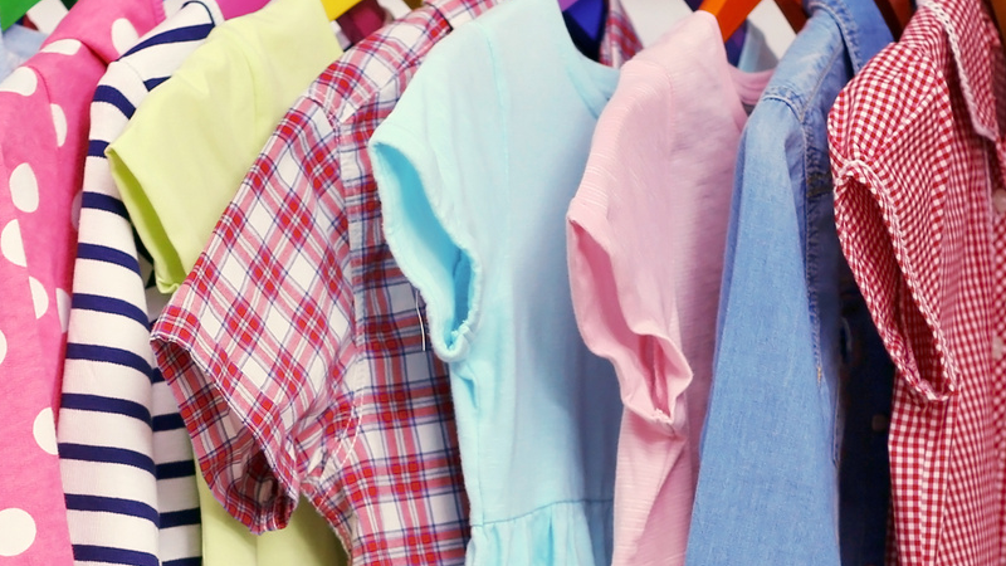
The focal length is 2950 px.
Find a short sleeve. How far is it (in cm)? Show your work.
Location: (264, 326)
Edges: (242, 522), (304, 99)
Size in the image = sqrt((304 - 242)^2 + (522 - 99)^2) = 428 px
True size ≈ 17.7 cm
Distance from the camera = focal length * true size / size in the image = 2950 * 17.7 / 428 = 122.0 cm
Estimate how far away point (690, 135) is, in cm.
127.2
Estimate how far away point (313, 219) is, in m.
1.24
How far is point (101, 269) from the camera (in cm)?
123.0
